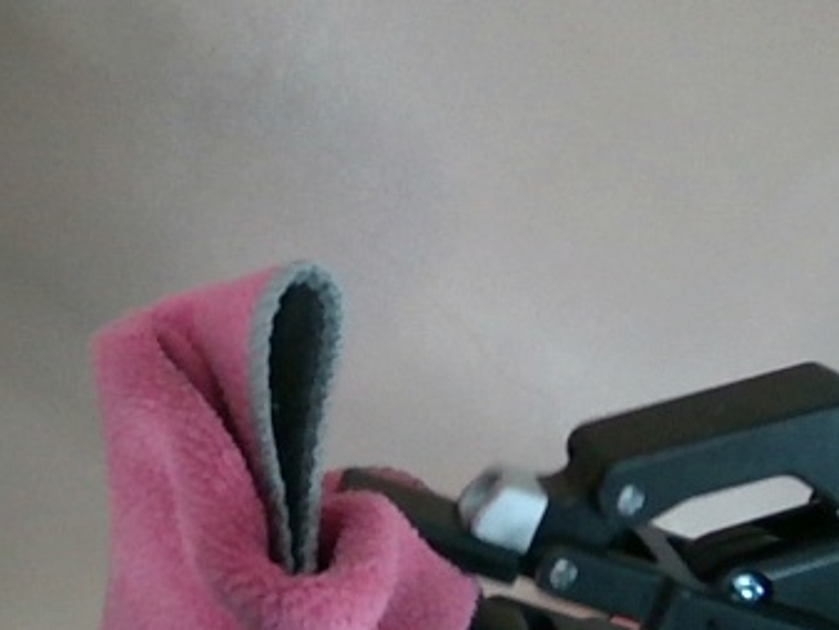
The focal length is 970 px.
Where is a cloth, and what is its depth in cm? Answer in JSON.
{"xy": [247, 546], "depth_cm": 14.1}
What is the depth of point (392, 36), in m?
0.468
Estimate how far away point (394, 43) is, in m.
0.471
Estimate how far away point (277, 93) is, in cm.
45.2
